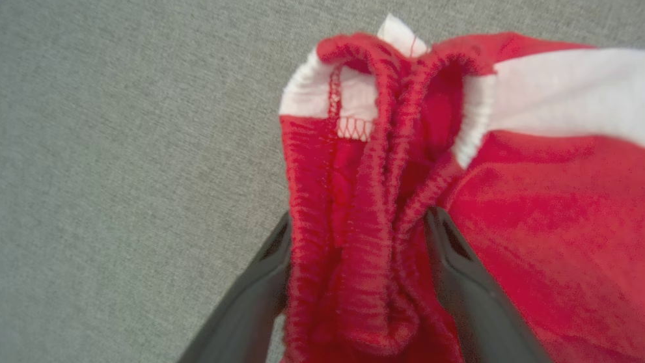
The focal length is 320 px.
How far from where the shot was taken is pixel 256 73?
5.83 inches

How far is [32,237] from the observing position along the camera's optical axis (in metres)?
0.181

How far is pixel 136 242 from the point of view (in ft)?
0.539

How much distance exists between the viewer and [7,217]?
0.185 metres

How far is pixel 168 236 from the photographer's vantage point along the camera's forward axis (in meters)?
0.160

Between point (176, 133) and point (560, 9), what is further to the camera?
point (176, 133)

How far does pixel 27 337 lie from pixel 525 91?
0.940 ft

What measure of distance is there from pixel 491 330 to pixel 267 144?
4.47 inches

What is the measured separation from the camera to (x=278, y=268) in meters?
0.083

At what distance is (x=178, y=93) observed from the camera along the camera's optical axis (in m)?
0.157

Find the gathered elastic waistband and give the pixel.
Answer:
[377,152]

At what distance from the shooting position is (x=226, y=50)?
5.96 inches

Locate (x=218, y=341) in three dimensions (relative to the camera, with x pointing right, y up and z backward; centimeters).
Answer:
(-2.1, -3.2, -6.4)

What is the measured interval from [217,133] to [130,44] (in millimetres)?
64

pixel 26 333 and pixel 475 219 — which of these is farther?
pixel 26 333

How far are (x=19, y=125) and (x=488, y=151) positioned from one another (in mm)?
235

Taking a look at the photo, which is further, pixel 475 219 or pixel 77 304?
pixel 77 304

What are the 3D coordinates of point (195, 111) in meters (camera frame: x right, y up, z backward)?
(-0.059, 0.032, -0.155)
